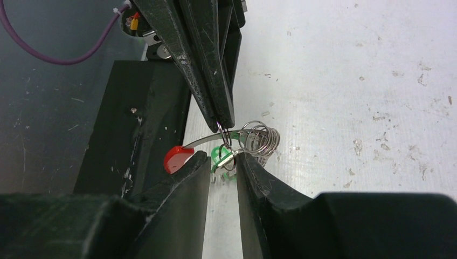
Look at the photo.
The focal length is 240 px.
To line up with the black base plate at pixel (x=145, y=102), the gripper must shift left.
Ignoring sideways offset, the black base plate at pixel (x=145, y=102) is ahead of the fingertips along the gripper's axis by 169 mm.
